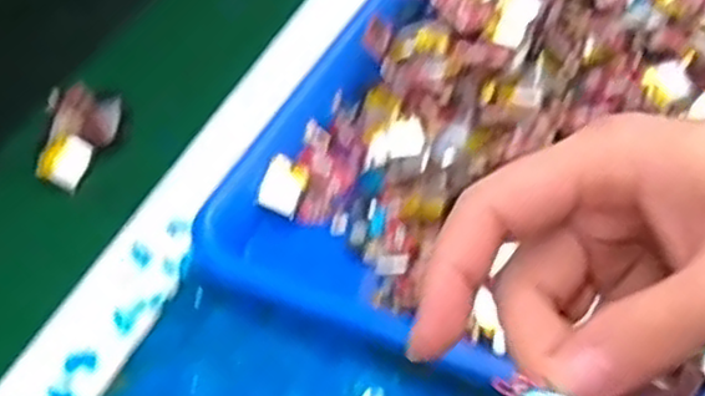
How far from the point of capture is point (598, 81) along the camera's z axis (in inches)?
15.52

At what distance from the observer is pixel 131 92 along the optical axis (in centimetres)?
172.5

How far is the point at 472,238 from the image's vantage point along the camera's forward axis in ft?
0.75

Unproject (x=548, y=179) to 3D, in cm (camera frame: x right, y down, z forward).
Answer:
(5.3, -0.5, 23.2)

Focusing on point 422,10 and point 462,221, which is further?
point 422,10

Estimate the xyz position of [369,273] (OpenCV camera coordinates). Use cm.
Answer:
(0.8, 3.3, 38.3)

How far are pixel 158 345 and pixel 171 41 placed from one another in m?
1.42

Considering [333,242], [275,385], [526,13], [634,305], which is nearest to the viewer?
[634,305]

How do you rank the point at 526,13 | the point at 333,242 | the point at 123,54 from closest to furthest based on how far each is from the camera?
the point at 333,242, the point at 526,13, the point at 123,54

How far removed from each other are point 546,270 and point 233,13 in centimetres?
152.5

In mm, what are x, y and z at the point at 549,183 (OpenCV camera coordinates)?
(53, -4, 231)

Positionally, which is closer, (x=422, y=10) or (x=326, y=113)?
(x=326, y=113)

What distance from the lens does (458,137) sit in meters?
0.39

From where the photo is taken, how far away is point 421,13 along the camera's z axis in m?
0.48

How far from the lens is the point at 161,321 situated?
39.4 centimetres

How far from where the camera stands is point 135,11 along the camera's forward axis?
174.1 centimetres

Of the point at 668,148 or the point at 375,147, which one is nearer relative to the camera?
the point at 668,148

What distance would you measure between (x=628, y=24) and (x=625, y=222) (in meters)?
0.23

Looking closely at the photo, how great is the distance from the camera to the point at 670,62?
0.41m

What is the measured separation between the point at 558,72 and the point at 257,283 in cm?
17.3

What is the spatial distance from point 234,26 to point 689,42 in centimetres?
134.9

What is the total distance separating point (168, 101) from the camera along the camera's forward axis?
5.728 feet

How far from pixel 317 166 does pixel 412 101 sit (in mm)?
57
